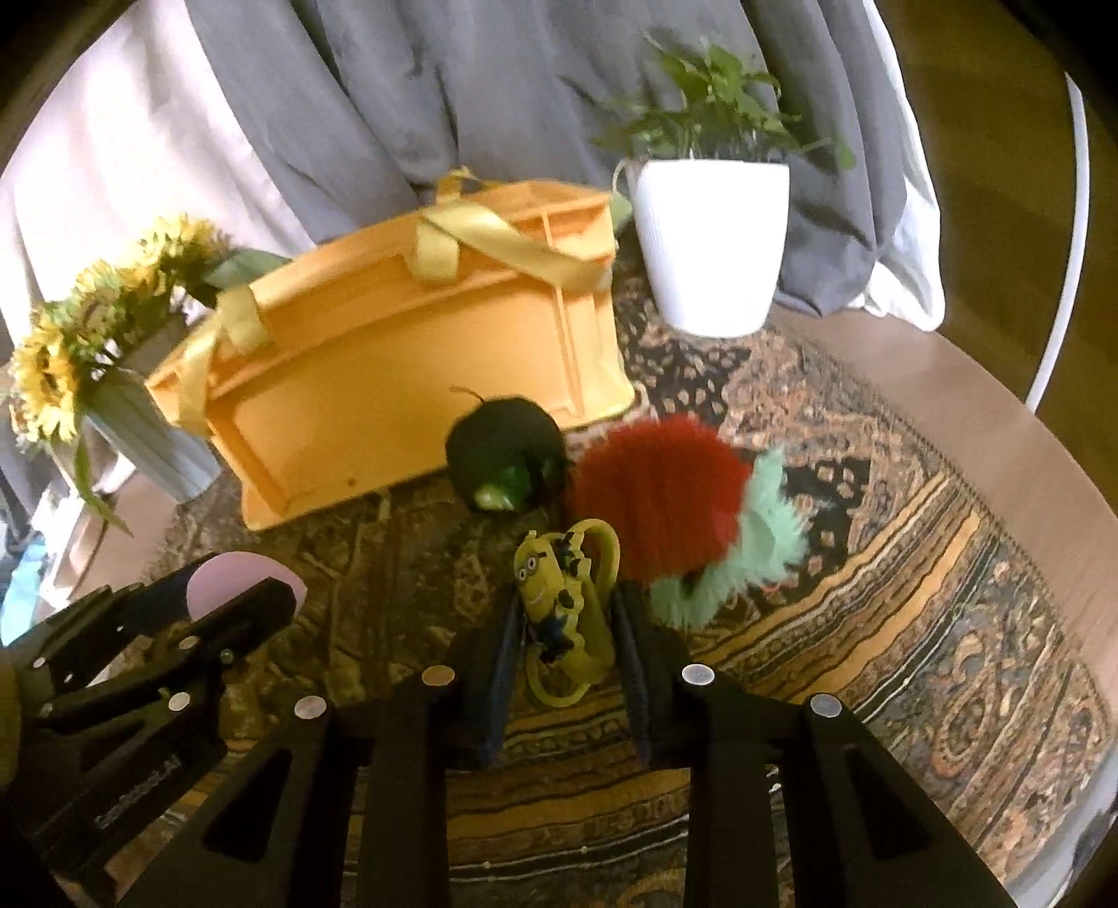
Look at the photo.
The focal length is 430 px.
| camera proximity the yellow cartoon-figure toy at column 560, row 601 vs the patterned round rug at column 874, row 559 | The yellow cartoon-figure toy. |
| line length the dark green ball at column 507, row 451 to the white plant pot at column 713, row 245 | 23.3 cm. |
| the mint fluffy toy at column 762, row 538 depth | 15.3 cm. |
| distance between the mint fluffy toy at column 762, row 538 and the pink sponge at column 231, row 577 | 20.6 cm. |
